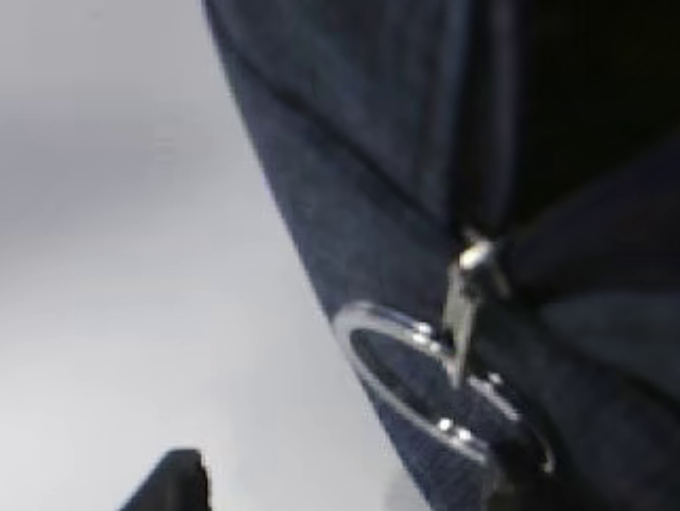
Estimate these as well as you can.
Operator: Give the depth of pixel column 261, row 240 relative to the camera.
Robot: approximately 0.204 metres
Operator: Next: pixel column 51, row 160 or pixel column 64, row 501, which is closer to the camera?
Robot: pixel column 64, row 501
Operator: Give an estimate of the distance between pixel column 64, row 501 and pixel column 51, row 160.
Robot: approximately 0.071 metres
